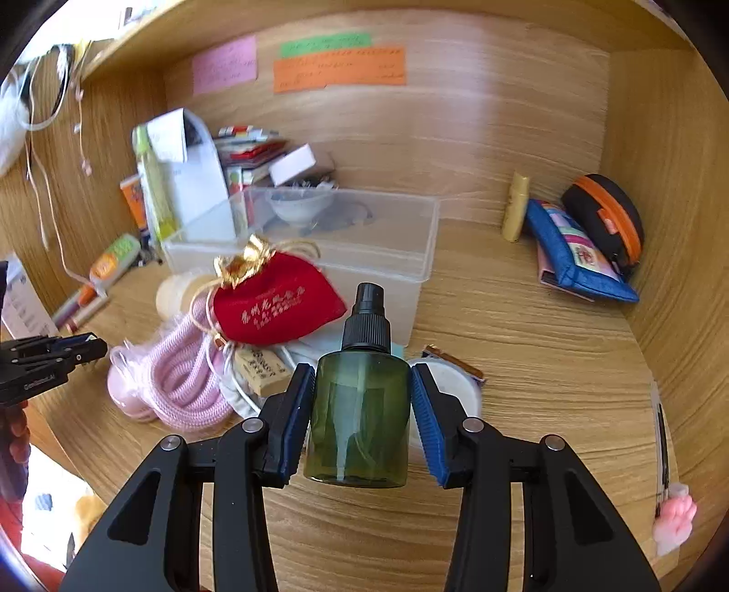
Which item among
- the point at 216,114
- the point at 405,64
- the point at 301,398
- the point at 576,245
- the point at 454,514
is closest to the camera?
the point at 301,398

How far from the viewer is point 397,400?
0.327 feet

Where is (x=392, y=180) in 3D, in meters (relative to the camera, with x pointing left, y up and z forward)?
(-0.050, 0.191, 0.406)

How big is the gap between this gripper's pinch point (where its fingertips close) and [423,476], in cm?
7.9

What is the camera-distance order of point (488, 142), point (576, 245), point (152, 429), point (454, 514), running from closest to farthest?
point (454, 514)
point (152, 429)
point (576, 245)
point (488, 142)

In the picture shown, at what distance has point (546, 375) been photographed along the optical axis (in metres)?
0.194

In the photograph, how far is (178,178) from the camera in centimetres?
34.5

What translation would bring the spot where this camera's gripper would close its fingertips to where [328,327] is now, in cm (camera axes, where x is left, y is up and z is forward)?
(2.2, 2.1, 5.9)

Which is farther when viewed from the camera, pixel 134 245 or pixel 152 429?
pixel 134 245

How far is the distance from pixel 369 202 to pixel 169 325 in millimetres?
244

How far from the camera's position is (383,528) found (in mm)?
121

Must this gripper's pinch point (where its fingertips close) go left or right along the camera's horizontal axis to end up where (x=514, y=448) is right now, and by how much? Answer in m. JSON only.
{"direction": "right", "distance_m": 0.046}

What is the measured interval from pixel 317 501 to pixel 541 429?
6.25 inches

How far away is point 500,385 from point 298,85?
1.546 feet

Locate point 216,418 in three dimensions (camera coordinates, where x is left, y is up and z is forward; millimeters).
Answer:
(96, -77, 160)

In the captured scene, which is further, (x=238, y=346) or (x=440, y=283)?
(x=440, y=283)

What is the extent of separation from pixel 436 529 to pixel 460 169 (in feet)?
1.399

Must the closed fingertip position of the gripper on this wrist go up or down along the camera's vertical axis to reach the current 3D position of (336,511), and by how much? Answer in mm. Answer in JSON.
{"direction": "down", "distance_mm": 83}

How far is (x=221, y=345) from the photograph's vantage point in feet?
0.566

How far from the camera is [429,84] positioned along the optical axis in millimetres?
298

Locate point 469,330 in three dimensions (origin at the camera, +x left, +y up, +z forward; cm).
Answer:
(-9.8, -2.4, 23.9)

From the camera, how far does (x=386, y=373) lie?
0.334 ft

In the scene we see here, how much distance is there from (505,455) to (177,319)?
8.42 inches

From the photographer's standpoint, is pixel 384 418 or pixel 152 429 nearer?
pixel 384 418

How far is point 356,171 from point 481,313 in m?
0.293

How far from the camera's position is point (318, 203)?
0.332m

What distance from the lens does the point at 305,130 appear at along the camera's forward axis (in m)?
0.383
